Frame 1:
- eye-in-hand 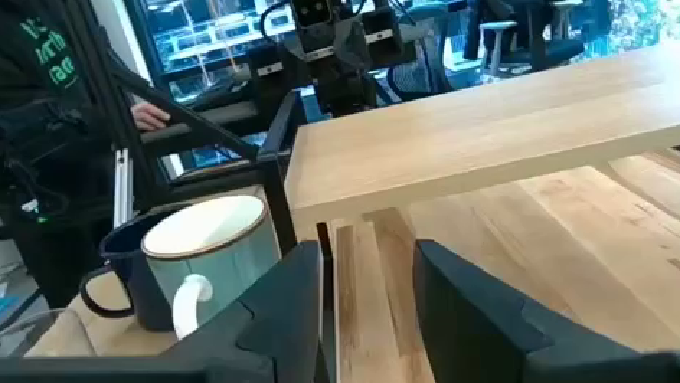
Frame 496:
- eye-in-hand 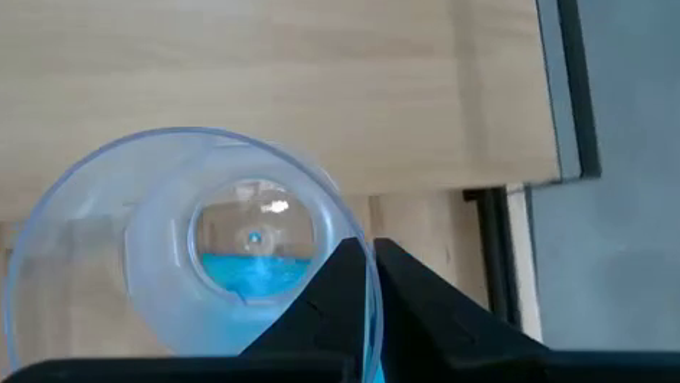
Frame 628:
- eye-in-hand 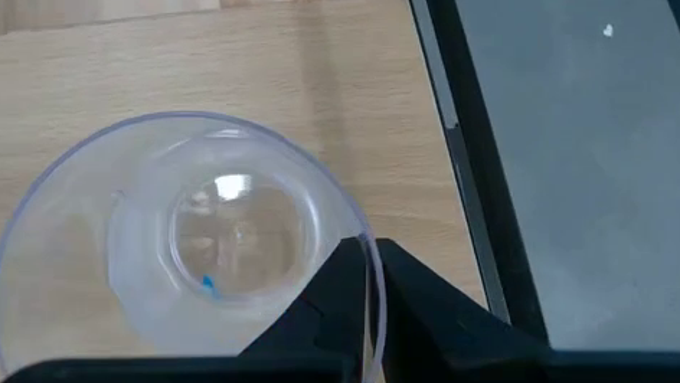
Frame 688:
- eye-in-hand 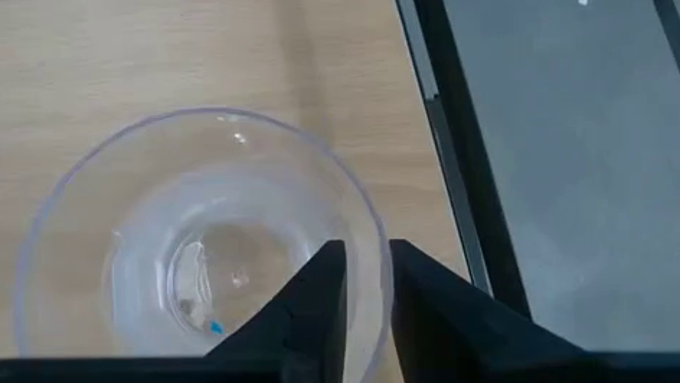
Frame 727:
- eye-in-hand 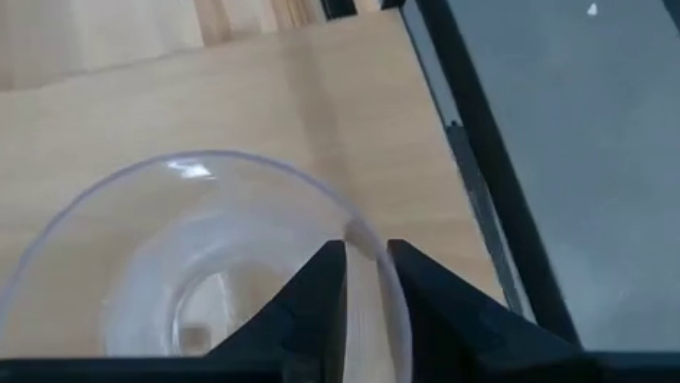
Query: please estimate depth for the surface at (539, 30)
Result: approximately 51 inches
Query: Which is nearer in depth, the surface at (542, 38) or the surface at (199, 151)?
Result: the surface at (199, 151)
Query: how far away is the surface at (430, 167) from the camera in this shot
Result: approximately 7 inches
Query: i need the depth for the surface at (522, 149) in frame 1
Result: approximately 10 inches
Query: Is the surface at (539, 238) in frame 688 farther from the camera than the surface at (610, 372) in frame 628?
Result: yes
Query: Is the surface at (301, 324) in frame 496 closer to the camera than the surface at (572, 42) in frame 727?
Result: yes
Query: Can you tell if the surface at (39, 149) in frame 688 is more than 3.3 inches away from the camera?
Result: yes
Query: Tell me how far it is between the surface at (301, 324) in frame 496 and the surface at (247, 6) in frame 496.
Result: approximately 9 inches
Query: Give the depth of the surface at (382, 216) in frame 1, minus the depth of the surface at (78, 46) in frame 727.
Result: 9 inches
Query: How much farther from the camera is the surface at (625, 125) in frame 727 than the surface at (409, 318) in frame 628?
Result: 46 inches
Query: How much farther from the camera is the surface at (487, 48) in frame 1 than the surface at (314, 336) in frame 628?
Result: 135 inches
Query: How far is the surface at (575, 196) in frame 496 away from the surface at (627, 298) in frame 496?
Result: approximately 11 inches
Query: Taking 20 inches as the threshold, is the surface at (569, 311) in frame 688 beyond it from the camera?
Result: yes
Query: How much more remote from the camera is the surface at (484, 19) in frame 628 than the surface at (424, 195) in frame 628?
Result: approximately 32 inches
